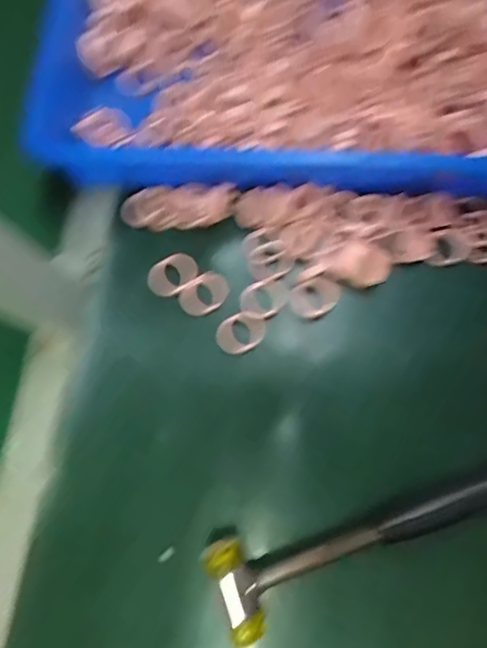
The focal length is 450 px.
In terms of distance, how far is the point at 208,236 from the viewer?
369 millimetres

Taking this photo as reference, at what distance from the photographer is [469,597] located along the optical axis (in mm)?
326

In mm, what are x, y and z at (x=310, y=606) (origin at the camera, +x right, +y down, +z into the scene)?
(50, 210, 340)

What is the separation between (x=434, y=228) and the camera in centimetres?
34.1

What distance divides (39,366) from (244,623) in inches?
8.75

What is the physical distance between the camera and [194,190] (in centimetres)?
34.3

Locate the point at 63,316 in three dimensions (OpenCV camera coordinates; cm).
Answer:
(-13.0, -0.5, 33.1)

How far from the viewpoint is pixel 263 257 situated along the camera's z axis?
343 millimetres

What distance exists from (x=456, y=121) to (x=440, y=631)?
37.0cm

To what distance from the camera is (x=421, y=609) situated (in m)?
0.332

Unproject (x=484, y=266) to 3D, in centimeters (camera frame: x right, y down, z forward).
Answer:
(18.5, -4.4, 34.4)

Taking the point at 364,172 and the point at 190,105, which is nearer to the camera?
the point at 364,172

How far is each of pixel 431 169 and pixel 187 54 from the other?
0.223 meters

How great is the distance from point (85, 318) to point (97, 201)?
0.323 feet

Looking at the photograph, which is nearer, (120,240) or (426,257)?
(426,257)

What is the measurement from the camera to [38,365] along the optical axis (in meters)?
0.338

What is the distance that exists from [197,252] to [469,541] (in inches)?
11.91

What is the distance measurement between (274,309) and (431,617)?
25.0 cm

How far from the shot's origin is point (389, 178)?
1.031 ft

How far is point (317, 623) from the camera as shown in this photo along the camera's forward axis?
335 mm

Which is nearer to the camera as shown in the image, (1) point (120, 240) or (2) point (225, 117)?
(2) point (225, 117)
